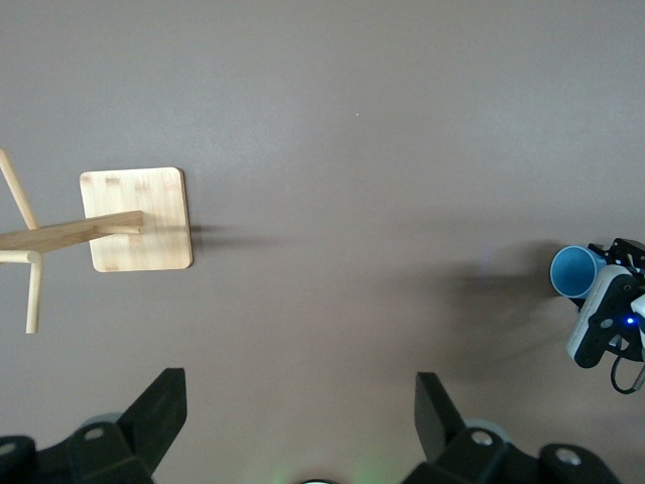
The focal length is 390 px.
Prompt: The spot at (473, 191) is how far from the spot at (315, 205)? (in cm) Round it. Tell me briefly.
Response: About 24 cm, straight-line.

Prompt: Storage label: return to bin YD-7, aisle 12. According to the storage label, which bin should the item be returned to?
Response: The item should be returned to bin YD-7.

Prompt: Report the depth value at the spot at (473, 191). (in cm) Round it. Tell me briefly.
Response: Its depth is about 60 cm.

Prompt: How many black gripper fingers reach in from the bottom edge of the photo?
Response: Two

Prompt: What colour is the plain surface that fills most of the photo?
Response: The surface is grey.

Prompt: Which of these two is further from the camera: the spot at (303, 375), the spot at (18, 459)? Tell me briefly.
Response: Looks like the spot at (303, 375).

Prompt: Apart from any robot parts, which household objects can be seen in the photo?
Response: A wooden peg rack and a blue cup

